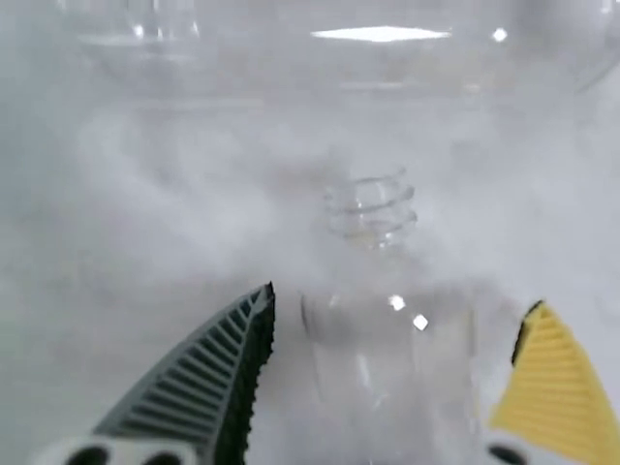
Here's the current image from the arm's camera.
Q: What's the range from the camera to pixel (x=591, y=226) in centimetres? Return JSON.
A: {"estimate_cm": 13.0}
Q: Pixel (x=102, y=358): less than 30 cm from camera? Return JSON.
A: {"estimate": true}
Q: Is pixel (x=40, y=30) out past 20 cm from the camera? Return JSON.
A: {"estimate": false}
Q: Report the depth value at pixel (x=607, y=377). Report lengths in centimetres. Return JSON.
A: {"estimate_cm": 14.5}
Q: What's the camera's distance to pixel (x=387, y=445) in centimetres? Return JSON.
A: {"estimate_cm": 14.9}
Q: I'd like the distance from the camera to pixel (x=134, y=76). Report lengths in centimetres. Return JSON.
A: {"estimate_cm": 12.0}
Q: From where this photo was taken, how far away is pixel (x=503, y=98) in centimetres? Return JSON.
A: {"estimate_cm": 11.7}
